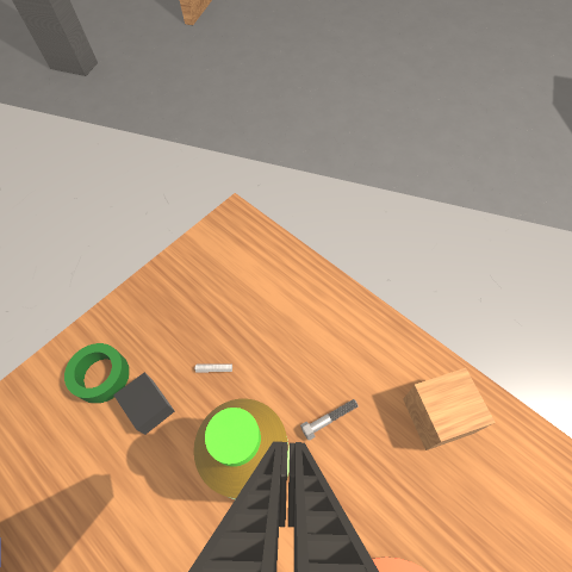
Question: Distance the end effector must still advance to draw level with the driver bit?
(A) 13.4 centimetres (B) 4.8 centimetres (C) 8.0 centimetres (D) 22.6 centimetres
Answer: D

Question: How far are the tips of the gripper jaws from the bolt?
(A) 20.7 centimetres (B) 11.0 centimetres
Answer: A

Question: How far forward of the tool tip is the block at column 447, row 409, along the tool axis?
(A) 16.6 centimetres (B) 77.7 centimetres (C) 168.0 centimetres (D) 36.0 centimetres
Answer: A

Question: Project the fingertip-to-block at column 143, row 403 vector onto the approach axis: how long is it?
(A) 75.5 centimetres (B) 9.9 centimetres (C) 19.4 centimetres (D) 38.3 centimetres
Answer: C

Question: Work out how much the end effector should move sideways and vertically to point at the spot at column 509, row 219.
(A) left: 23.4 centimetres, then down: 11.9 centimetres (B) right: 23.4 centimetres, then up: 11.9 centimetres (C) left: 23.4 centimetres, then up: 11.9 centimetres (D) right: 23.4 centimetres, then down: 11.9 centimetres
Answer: B

